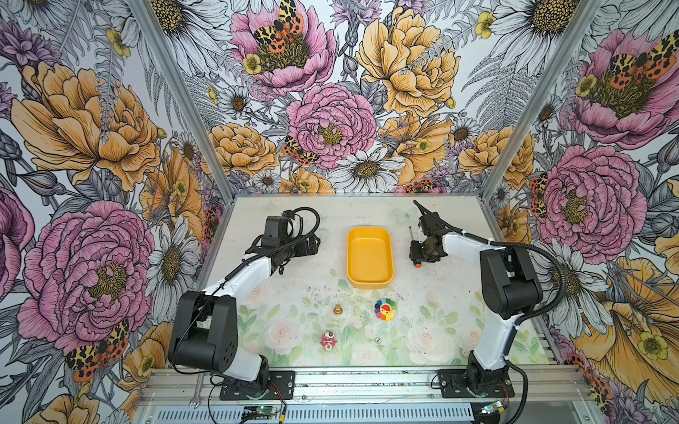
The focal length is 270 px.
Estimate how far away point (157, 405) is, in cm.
72.8
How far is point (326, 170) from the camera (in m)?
1.176
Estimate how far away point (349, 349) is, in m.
0.821
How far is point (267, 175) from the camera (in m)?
1.198
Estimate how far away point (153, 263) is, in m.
0.785
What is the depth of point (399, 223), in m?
1.153
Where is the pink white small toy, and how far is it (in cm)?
(328, 341), 78.8 cm
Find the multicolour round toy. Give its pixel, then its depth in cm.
(385, 310), 88.3 cm
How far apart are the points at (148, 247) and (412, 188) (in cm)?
102.7
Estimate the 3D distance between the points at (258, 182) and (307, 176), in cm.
23.2
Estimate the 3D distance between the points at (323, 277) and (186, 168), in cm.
62.1
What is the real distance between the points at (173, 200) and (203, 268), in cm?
31.0
